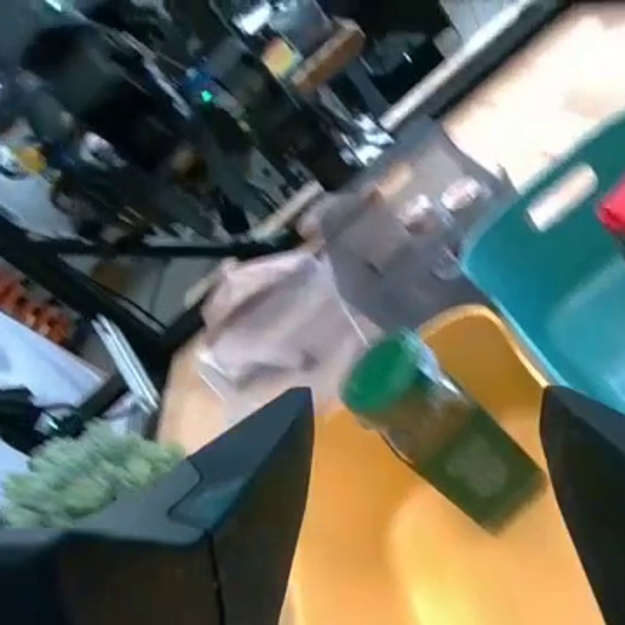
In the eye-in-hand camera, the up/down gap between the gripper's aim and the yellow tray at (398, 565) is 0.186 m down.
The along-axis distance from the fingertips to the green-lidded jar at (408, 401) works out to 0.113 m.
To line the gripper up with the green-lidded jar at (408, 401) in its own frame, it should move 0.003 m right and 0.062 m down.
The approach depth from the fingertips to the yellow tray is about 0.149 m.
